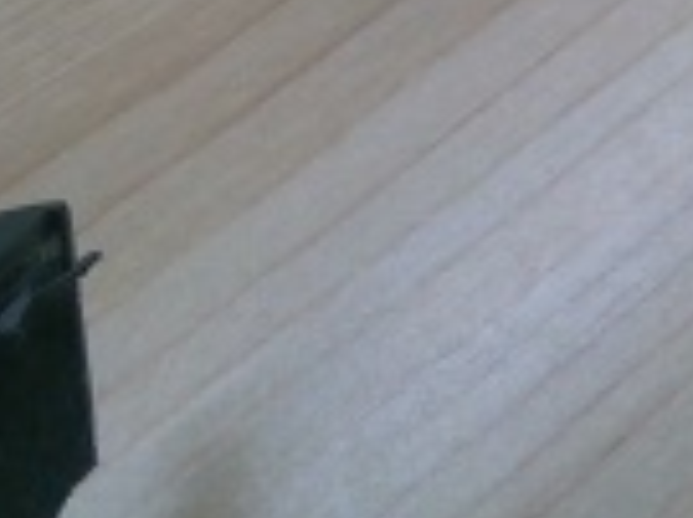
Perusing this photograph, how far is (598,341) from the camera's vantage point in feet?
0.44

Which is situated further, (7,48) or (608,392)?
(7,48)

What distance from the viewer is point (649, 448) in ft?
0.43

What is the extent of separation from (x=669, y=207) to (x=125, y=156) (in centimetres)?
7.1

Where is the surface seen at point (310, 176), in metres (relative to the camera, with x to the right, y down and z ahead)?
(-0.004, -0.011, 0.145)

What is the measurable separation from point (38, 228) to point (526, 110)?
76mm

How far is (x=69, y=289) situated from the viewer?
0.300ft

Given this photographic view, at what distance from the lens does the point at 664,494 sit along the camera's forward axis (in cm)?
12.8

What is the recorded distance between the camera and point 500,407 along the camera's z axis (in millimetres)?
133

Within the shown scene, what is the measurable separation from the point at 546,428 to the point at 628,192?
3.3 centimetres

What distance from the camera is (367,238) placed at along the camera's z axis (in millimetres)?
141

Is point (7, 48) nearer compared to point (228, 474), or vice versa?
point (228, 474)

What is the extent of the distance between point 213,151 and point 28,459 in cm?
6.7

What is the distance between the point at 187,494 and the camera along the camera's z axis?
0.13 meters

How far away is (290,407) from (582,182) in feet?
0.15

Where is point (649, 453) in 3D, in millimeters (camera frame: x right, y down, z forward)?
(36, 23, 130)

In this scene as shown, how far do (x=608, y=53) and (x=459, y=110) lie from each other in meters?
0.02

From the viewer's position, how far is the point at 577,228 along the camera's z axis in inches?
5.52

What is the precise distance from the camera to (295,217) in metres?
0.14

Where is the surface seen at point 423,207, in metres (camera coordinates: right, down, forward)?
(0.010, -0.007, 0.142)
